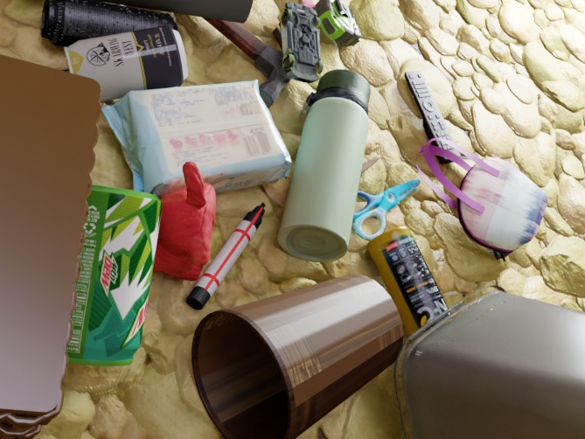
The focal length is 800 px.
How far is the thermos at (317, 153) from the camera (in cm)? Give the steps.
Edge pixels: (348, 70), (307, 260)
Physical size across the line of sight ≈ 22.1 cm
Size in pixels = √((348 − 307)² + (260 − 70)²) = 194 px
Distance from the camera = focal length × physical size ÷ size in pixels = 800 × 22.1 ÷ 194 = 91.1 cm
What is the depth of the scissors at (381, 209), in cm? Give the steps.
Edge pixels: (416, 178), (369, 240)
Physical size across the line of sight ≈ 9.4 cm
Size in pixels = √((416 − 369)² + (240 − 178)²) = 78 px
Distance from the camera = focal length × physical size ÷ size in pixels = 800 × 9.4 ÷ 78 = 96.4 cm
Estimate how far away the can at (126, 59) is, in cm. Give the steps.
Edge pixels: (69, 72), (184, 48)
Physical size across the line of sight ≈ 12.0 cm
Size in pixels = √((184 − 69)² + (72 − 48)²) = 117 px
Distance from the camera = focal length × physical size ÷ size in pixels = 800 × 12.0 ÷ 117 = 82.1 cm
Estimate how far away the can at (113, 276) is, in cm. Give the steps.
Edge pixels: (127, 189), (102, 366)
Physical size across the line of sight ≈ 15.2 cm
Size in pixels = √((127 − 102)² + (366 − 189)²) = 179 px
Distance from the camera = focal length × physical size ÷ size in pixels = 800 × 15.2 ÷ 179 = 67.9 cm
